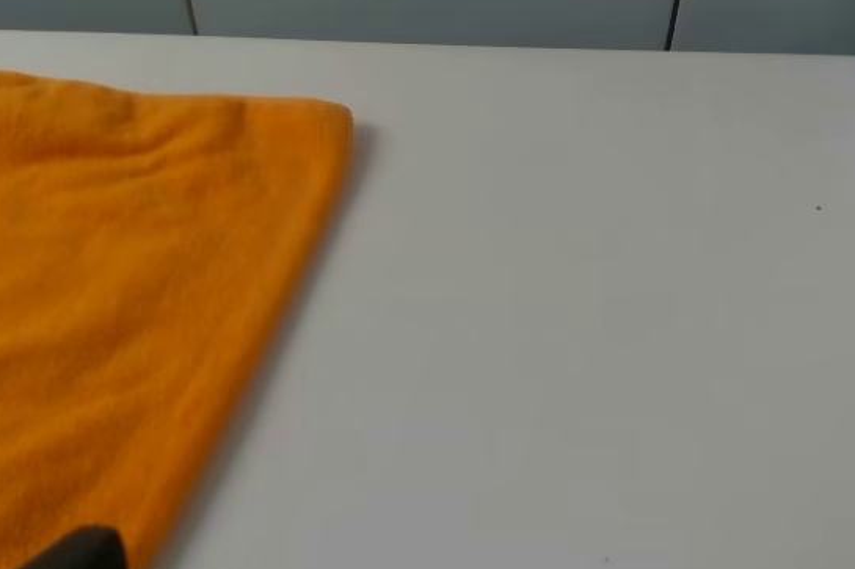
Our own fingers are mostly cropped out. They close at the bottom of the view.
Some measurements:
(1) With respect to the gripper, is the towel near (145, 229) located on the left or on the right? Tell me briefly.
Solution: Left, I think.
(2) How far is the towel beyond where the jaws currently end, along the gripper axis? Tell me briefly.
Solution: It's 40.1 centimeters.
